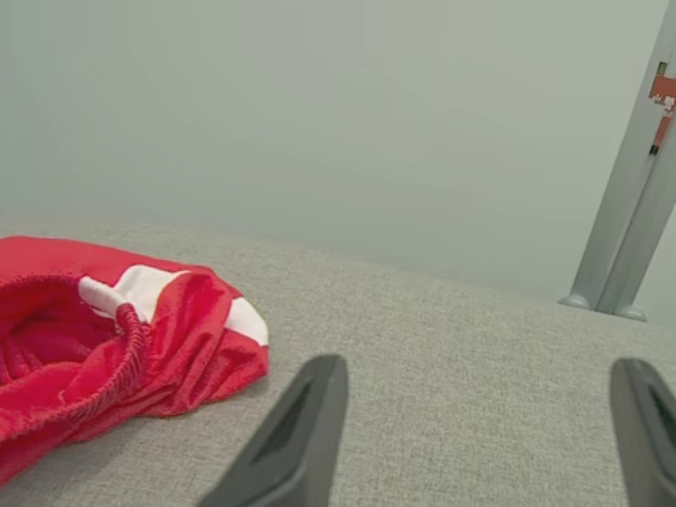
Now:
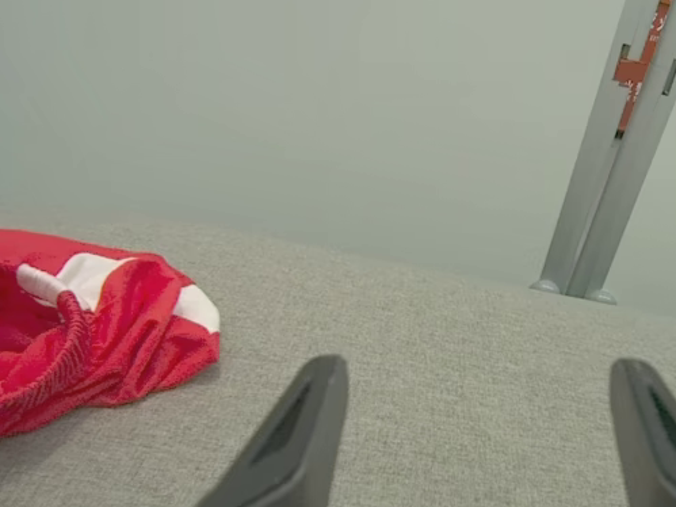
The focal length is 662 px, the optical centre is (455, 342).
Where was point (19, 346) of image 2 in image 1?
[79, 356]
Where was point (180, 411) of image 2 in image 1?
[231, 423]
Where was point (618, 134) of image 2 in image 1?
[652, 150]
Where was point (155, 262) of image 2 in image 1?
[206, 275]
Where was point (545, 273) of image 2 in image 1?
[575, 288]
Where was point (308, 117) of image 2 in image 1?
[344, 129]
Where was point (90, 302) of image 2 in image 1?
[146, 315]
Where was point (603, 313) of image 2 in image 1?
[638, 331]
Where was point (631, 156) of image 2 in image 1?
[665, 173]
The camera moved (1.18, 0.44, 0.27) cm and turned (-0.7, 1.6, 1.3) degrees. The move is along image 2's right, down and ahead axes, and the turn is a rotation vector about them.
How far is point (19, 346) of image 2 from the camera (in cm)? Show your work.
Match in image 1: (79, 356)
Lens distortion: small
Without the rotation = (79, 356) rotated by (0.7, -1.6, -1.3) degrees = (55, 357)
Parallax in x = 55 - 19 = 36 px
Pixels from centre = 55 - 455 = -400 px
Depth = (focal length * move right - pixels from centre * move ahead) / parallax = (662 * 1.18 - (-400) * 0.27) / 36 = (781.16 - (-108)) / 36 = 889.16 / 36 = 24.7 cm
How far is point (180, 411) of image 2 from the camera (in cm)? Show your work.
Match in image 1: (231, 423)
Lens distortion: small
Without the rotation = (231, 423) rotated by (0.7, -1.6, -1.3) degrees = (212, 421)
Parallax in x = 212 - 180 = 32 px
Pixels from centre = 212 - 455 = -243 px
Depth = (focal length * move right - pixels from centre * move ahead) / parallax = (662 * 1.18 - (-243) * 0.27) / 32 = (781.16 - (-65.61)) / 32 = 846.77 / 32 = 26.5 cm
